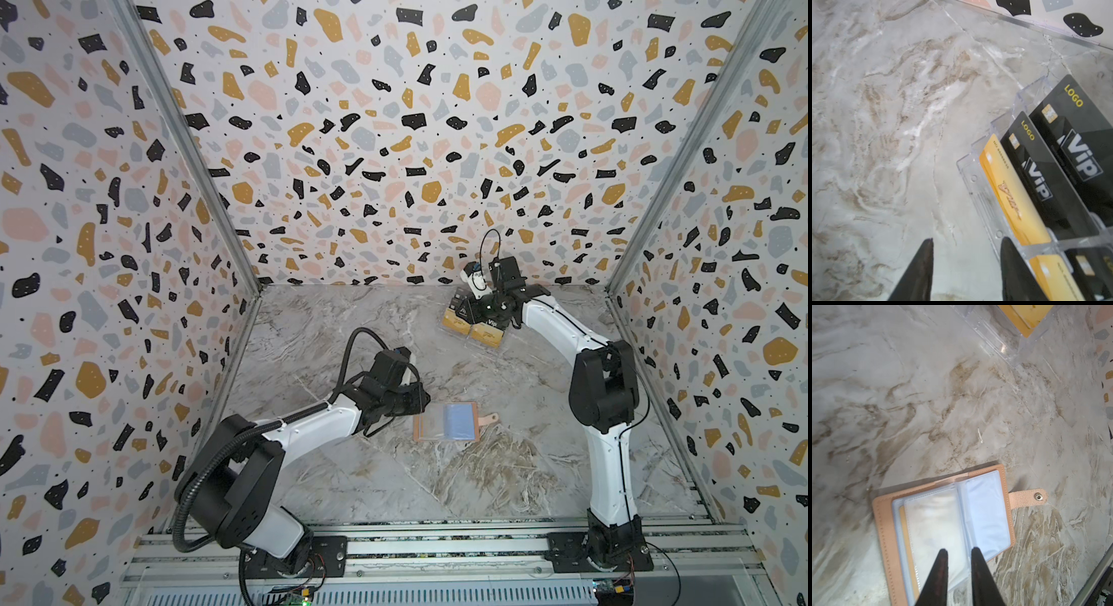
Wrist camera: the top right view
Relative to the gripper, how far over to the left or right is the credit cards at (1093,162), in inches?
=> Should be 3.2 inches to the right.
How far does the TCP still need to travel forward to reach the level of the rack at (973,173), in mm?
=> 128 millimetres along the approach axis.
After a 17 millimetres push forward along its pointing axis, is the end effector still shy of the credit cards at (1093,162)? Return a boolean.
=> True
